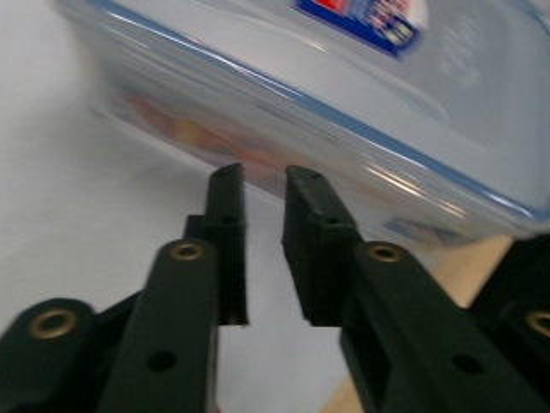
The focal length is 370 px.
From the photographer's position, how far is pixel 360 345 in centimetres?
7.8

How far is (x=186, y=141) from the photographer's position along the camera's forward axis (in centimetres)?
16.1

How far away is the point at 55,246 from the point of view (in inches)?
5.27

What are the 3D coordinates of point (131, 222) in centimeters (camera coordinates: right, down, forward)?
(-5.9, 0.7, 14.7)

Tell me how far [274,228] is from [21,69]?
137 mm

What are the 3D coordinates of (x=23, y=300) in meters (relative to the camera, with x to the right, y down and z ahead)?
(-0.089, 0.033, 0.123)

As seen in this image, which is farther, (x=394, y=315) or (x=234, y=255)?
(x=234, y=255)

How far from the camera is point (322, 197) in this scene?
0.10 m

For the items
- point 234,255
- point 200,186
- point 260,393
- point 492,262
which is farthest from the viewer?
point 492,262

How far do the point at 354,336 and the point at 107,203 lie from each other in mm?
113

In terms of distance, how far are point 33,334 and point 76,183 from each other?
107 millimetres

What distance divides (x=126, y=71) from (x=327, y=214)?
95 mm

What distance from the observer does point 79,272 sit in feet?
0.44

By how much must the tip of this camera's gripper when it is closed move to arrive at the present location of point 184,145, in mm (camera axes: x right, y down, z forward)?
(-35, -23, 57)

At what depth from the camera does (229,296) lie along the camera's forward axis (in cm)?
8.2

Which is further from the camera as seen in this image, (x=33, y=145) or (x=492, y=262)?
(x=492, y=262)

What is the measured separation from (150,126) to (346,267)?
0.376 feet

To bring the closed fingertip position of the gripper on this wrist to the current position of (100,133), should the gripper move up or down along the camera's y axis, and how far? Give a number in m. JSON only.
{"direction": "up", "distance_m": 0.028}

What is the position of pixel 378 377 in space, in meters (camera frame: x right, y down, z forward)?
(0.019, 0.032, 0.071)

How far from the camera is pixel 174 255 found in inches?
2.90

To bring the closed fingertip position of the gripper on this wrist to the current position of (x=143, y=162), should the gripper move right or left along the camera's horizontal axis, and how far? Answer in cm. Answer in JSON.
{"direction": "left", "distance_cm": 5.2}

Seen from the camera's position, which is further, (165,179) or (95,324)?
(165,179)

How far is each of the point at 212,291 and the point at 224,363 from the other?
0.09 metres

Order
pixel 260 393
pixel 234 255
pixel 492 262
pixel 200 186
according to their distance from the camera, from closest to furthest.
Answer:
1. pixel 234 255
2. pixel 260 393
3. pixel 200 186
4. pixel 492 262

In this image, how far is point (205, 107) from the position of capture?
5.31 inches

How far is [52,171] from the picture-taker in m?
0.15

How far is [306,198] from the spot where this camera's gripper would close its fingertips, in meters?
0.02
